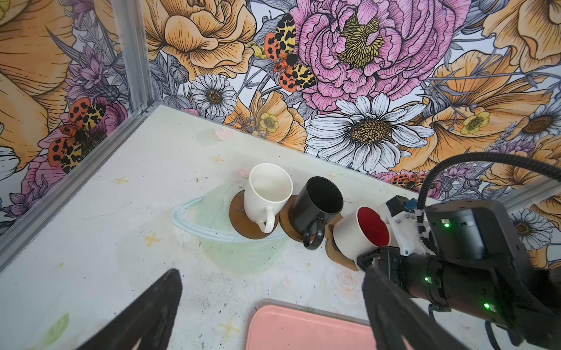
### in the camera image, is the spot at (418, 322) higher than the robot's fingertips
no

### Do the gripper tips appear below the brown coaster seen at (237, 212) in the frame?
yes

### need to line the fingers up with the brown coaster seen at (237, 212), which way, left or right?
left

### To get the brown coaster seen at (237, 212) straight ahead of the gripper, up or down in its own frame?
down

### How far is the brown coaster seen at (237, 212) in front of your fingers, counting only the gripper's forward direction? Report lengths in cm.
26.8

